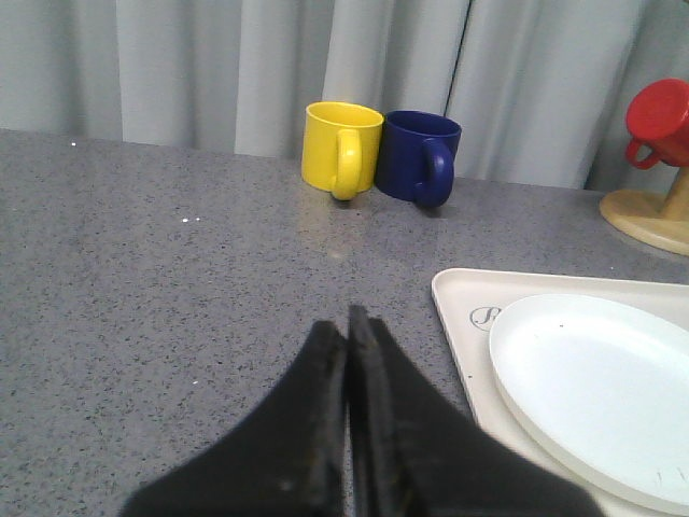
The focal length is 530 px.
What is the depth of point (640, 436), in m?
0.332
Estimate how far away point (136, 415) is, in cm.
30.2
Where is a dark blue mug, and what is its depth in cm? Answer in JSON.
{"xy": [415, 169], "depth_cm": 58.2}
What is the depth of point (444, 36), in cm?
59.7
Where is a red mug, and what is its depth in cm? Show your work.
Location: (659, 112)
Opposite edges: (657, 81), (657, 162)
Apparent span = 162 − 81 = 81 px
Physical span ≈ 8.3 cm
Depth = focal length × physical span ÷ apparent span = 530 × 8.3 ÷ 81 = 54.3 cm
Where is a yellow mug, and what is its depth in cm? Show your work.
Location: (342, 129)
Opposite edges: (304, 145), (377, 156)
Apparent span = √((377 − 304)² + (156 − 145)²) = 74 px
Physical span ≈ 8.4 cm
Depth = focal length × physical span ÷ apparent span = 530 × 8.4 ÷ 74 = 60.2 cm
